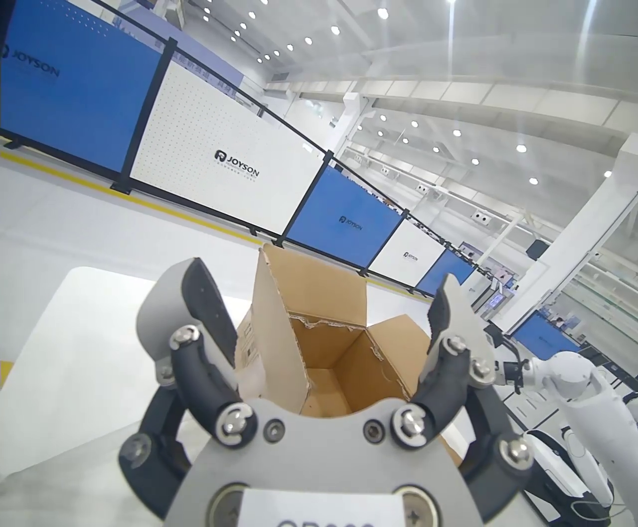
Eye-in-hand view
Q: what depth is the surface at (444, 243) at
A. 6.51 m
B. 2.11 m
C. 3.71 m
D. 11.44 m
A: C
Q: Which one is farther, camera-wise: the surface at (540, 188) or the surface at (217, 150)?
A. the surface at (540, 188)
B. the surface at (217, 150)
A: A
Q: what depth is the surface at (290, 224) at
A. 1.58 m
B. 2.63 m
C. 4.37 m
D. 0.95 m
A: B
Q: Does the camera see the surface at (359, 268) from a shorter distance than the surface at (113, 136)?
A. No
B. Yes
A: A
